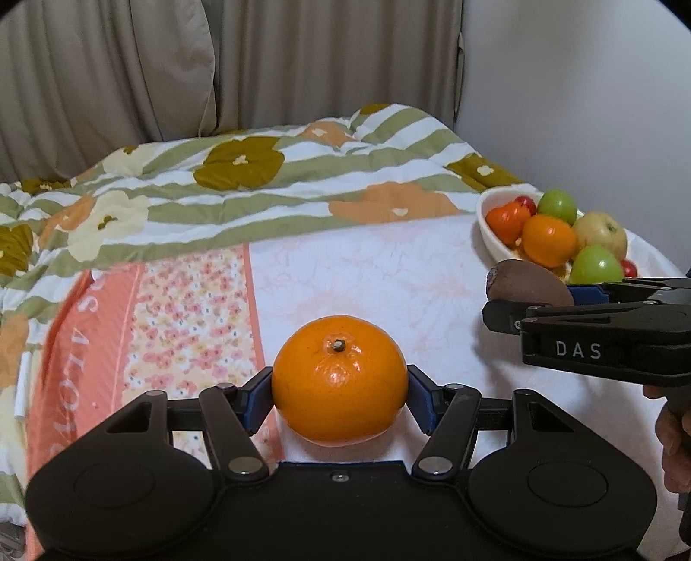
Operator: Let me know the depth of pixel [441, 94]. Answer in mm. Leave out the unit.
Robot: 1157
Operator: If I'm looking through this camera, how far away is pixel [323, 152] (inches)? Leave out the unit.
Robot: 30
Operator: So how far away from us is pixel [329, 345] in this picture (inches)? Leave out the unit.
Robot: 5
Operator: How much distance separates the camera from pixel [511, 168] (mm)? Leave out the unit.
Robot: 1034
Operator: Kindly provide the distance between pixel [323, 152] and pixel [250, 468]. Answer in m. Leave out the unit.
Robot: 0.82
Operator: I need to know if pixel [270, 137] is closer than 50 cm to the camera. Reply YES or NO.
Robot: NO
